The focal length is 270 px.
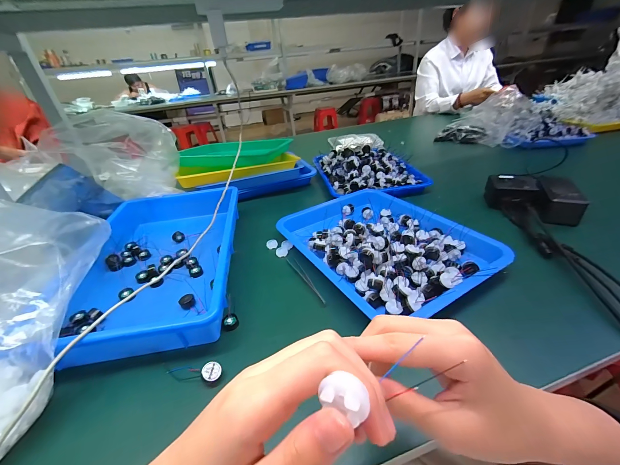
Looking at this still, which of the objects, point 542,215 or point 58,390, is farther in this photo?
point 542,215

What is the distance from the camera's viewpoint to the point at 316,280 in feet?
1.365

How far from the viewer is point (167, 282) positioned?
17.49 inches

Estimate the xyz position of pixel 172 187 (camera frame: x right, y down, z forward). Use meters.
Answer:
(-0.322, -0.105, 0.623)

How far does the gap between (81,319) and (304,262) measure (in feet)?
1.095

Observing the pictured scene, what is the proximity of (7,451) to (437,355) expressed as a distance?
39.0cm

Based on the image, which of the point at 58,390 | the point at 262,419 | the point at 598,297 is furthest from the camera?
the point at 598,297

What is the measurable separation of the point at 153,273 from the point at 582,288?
642 millimetres

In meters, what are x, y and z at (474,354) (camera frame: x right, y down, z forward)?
(0.090, 0.068, 0.150)

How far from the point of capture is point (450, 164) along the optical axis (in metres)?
1.070

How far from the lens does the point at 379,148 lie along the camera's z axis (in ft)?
2.630

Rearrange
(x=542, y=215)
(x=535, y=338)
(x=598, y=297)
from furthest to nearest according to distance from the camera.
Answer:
(x=542, y=215) → (x=535, y=338) → (x=598, y=297)

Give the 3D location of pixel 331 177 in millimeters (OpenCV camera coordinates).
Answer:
(54, -143, 703)

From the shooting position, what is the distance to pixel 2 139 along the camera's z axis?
1089 millimetres

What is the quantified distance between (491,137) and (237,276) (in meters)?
0.962

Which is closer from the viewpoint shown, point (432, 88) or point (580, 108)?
point (580, 108)

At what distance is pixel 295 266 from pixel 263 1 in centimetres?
52.6

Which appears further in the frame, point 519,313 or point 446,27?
point 446,27

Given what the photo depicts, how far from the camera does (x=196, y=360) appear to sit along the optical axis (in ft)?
1.046

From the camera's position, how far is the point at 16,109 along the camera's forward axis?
1.132 metres

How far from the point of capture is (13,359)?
28.0 cm

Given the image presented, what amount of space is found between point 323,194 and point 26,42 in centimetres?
73.0

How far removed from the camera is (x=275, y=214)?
67.0 centimetres
